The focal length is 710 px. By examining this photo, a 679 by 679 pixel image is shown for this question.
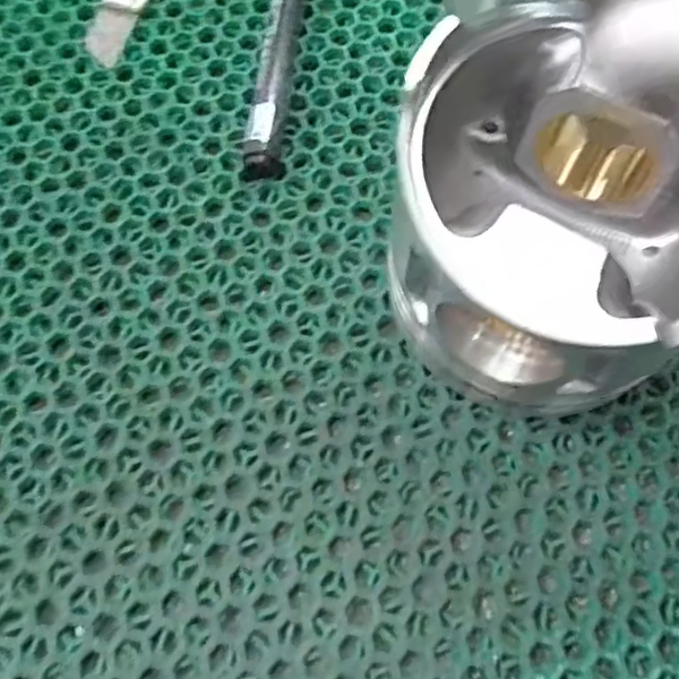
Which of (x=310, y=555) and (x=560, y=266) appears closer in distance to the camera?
(x=560, y=266)

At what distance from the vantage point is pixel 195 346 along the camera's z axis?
277 mm

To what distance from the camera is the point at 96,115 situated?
31.7cm

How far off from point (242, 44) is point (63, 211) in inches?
4.50

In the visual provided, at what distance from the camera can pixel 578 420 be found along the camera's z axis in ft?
0.870

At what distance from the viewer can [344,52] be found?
0.325m

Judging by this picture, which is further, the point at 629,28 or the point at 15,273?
the point at 15,273

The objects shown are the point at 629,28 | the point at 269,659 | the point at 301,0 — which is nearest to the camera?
the point at 629,28

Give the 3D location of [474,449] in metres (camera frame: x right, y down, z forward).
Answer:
(0.050, 0.041, 0.263)

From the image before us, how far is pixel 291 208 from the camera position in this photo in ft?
0.976

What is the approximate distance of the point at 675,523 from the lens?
0.829 feet

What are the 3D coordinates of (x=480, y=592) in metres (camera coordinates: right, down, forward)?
(0.049, 0.087, 0.247)

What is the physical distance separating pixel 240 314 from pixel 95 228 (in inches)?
2.93

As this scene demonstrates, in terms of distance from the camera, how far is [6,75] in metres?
0.325

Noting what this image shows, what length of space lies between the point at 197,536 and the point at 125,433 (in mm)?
47

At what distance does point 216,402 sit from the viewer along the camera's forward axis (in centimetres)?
27.1

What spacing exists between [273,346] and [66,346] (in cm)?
8.1

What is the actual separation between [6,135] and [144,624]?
0.215 meters

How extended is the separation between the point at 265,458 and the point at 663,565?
14.5 cm

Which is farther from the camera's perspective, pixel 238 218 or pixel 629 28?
pixel 238 218

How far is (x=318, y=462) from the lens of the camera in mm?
263

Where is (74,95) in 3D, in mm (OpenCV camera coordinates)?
(-121, -111, 321)

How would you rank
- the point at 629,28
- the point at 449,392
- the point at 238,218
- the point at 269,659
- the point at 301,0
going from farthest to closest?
the point at 301,0
the point at 238,218
the point at 449,392
the point at 269,659
the point at 629,28
